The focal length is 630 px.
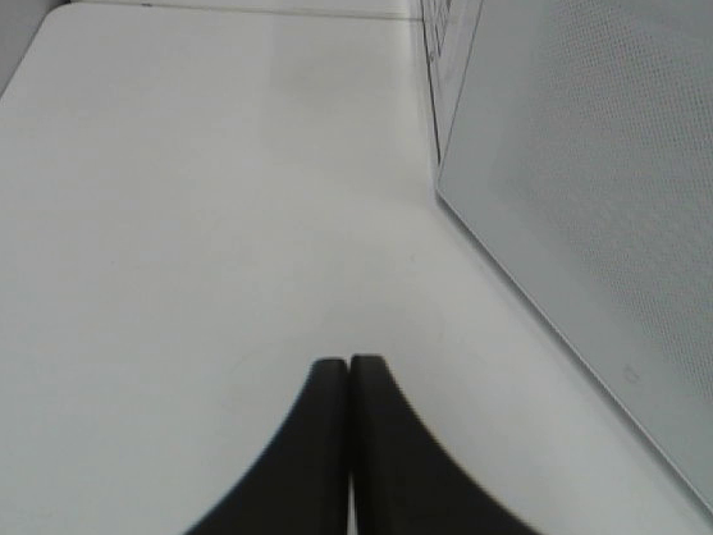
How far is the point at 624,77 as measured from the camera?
0.914 feet

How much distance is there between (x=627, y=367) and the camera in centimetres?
35.7

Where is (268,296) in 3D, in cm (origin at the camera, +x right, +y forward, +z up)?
(-5.8, 41.3, -1.9)

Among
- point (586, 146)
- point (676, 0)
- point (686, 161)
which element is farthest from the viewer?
point (586, 146)

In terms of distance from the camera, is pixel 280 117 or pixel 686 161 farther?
pixel 280 117

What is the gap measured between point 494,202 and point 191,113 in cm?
26.3

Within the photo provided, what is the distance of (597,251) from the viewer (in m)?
0.338

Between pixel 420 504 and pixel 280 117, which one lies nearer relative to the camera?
pixel 420 504

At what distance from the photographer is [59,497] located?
1.085 ft

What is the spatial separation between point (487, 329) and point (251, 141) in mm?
235

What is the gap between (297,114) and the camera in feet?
1.706

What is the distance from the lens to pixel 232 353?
38.7 centimetres

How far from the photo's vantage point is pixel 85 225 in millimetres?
435

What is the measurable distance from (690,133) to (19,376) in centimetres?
36.7

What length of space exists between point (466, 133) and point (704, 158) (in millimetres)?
159

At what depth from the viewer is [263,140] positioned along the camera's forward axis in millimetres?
500

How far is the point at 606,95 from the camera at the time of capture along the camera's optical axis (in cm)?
29.1

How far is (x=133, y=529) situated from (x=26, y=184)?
10.33 inches

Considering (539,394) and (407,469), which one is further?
(539,394)

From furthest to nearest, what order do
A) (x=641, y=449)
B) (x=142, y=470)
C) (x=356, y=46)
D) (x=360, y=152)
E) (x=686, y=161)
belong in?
(x=356, y=46)
(x=360, y=152)
(x=641, y=449)
(x=142, y=470)
(x=686, y=161)

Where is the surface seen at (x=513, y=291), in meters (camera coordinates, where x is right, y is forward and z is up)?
(0.106, 0.432, -0.016)

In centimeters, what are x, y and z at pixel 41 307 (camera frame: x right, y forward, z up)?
(-19.7, 39.5, -2.5)

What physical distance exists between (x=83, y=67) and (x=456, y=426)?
1.398 feet
